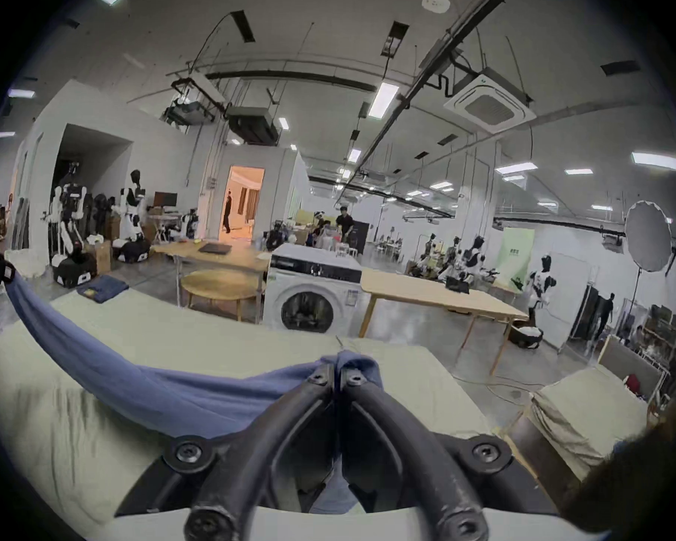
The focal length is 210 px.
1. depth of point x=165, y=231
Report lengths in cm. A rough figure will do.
roughly 320 cm
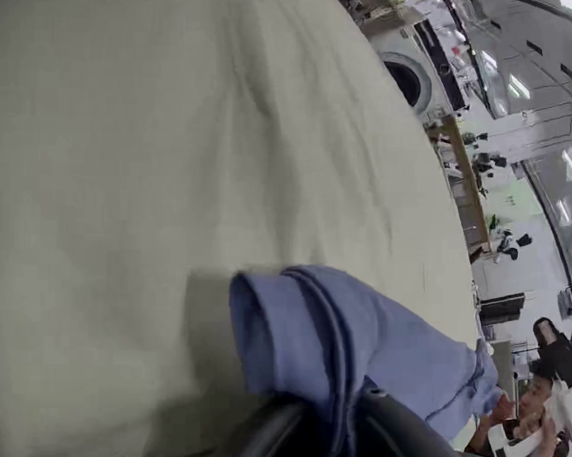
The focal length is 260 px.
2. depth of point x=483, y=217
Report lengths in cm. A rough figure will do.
roughly 173 cm
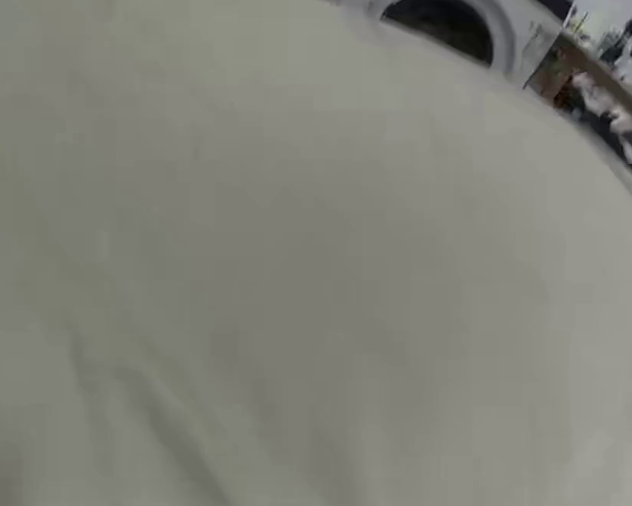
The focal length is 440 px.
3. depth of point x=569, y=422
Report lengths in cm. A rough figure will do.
roughly 21 cm
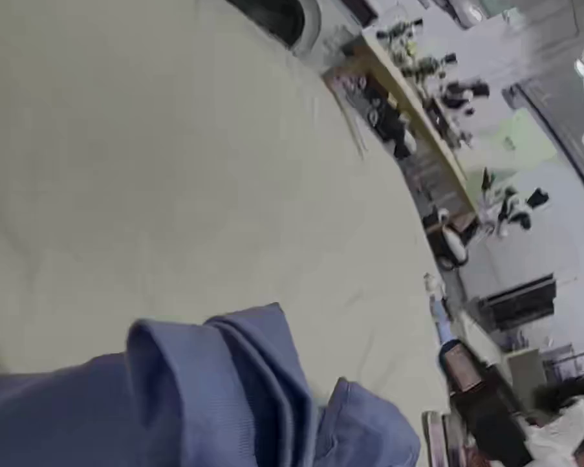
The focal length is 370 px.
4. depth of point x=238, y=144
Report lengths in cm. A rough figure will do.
roughly 47 cm
